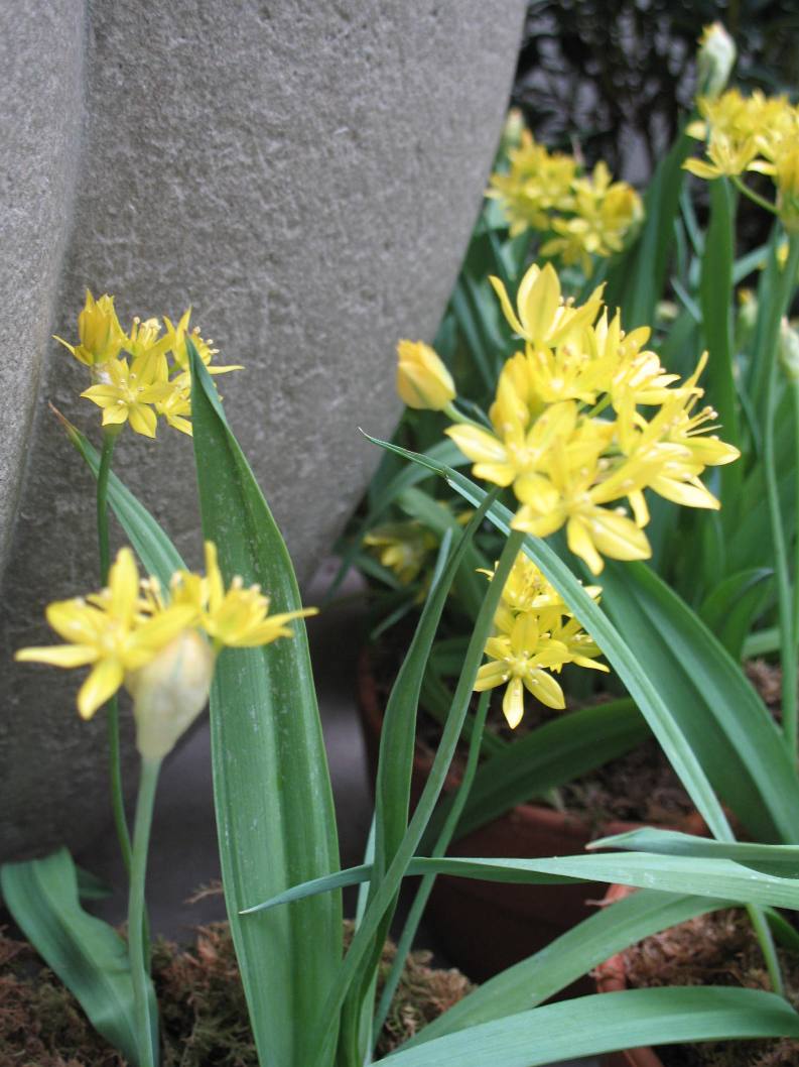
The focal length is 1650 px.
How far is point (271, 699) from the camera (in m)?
0.368
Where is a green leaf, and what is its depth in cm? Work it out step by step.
Position in the image: (610, 648)
Endpoints: (373, 438), (730, 834)
Span in the image = √((730 − 373)² + (834 − 438)²) = 533 px
Real span ≈ 12.3 cm
Distance = focal length × real span ÷ span in the image = 1650 × 12.3 ÷ 533 = 38.1 cm
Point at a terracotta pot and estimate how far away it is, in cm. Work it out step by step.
Position in the image: (502, 907)
Endpoints: (358, 674), (591, 990)
Span in the image = √((591 − 358)² + (990 − 674)²) = 393 px
Real span ≈ 12.4 cm
Distance = focal length × real span ÷ span in the image = 1650 × 12.4 ÷ 393 = 52.1 cm
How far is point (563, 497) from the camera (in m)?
0.291
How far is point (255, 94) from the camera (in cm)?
40.7
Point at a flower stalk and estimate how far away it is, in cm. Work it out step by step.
Position in the image: (113, 701)
Endpoints: (104, 433), (129, 874)
Span in the image = √((129 − 104)² + (874 − 433)²) = 442 px
Real span ≈ 10.2 cm
Distance = focal length × real span ÷ span in the image = 1650 × 10.2 ÷ 442 = 38.1 cm
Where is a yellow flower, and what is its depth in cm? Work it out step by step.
Position in the image: (109, 633)
Endpoints: (55, 666), (183, 606)
Span in the image = √((183 − 55)² + (666 − 606)²) = 141 px
Real span ≈ 2.4 cm
Distance = focal length × real span ÷ span in the image = 1650 × 2.4 ÷ 141 = 28.1 cm
